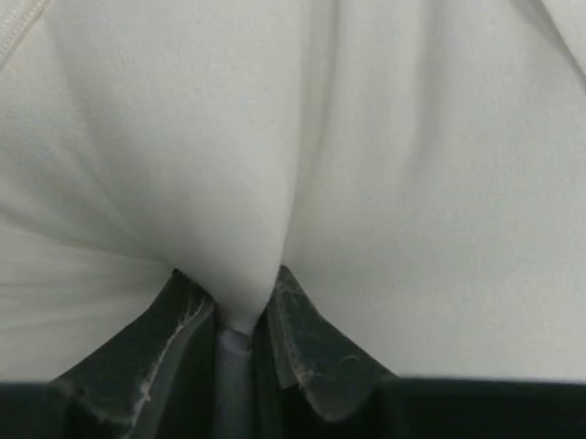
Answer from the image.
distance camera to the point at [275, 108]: 128 mm
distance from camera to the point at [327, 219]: 156 mm
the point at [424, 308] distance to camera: 161 mm
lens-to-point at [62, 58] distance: 120 mm
